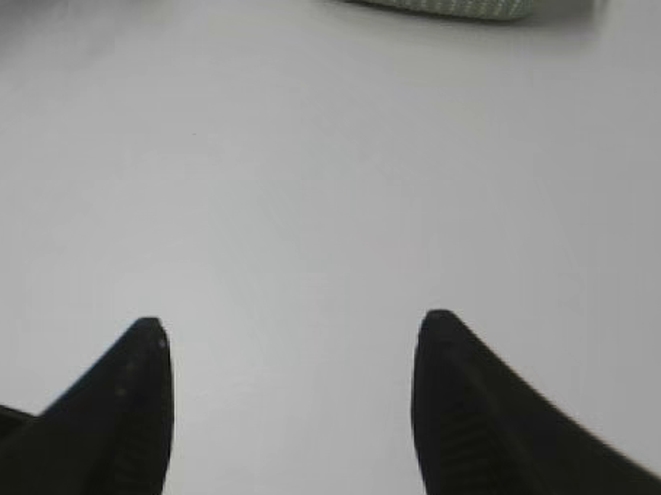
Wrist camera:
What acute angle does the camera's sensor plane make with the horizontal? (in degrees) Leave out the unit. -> 33
